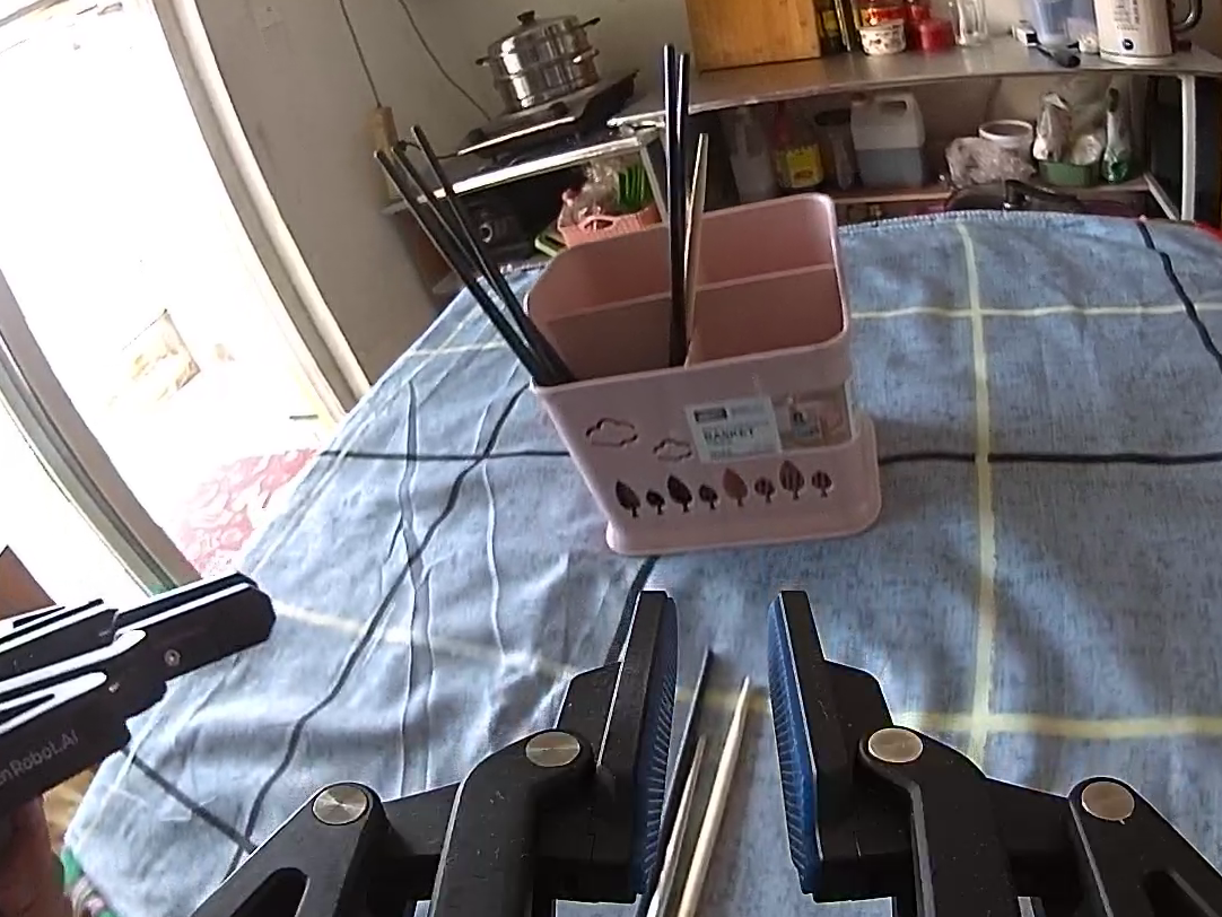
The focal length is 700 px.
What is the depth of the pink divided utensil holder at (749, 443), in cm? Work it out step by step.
Real size ≈ 13.9 cm
Opposite edges: (548, 414), (849, 360)
Size in pixels = √((849 − 548)² + (414 − 360)²) = 306 px
Depth = focal length × real size ÷ size in pixels = 700 × 13.9 ÷ 306 = 31.8 cm
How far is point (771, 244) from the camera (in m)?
0.34
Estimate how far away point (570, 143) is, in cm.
132.2
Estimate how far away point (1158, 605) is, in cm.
25.0
